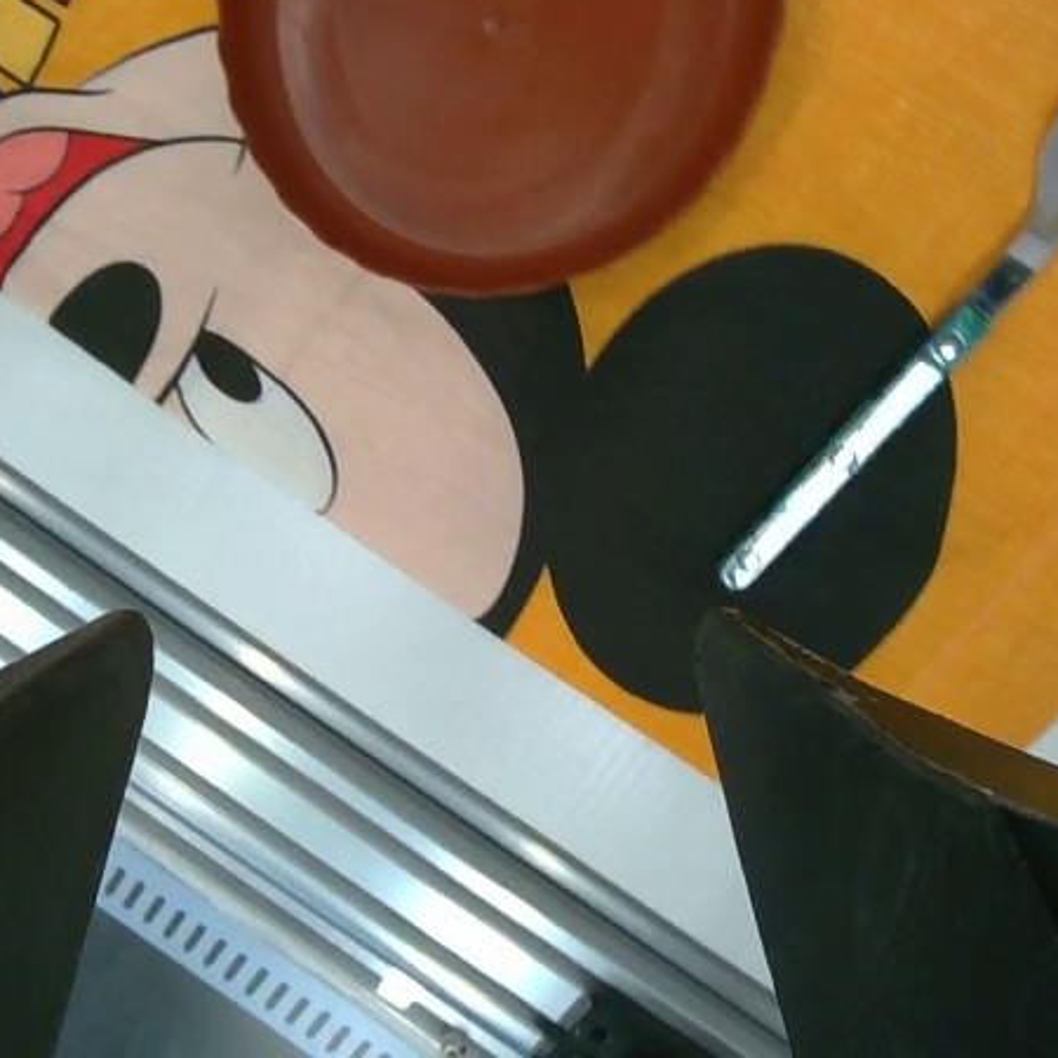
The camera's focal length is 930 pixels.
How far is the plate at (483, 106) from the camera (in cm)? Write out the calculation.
True span ≈ 16.5 cm
Edge pixels: (236, 111), (751, 111)
Span in the image = 751 − 236 = 515 px
Distance from the camera = focal length × true span ÷ span in the image = 930 × 16.5 ÷ 515 = 29.8 cm
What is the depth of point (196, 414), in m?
0.347
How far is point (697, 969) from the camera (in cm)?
37.0
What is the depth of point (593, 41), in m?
0.290
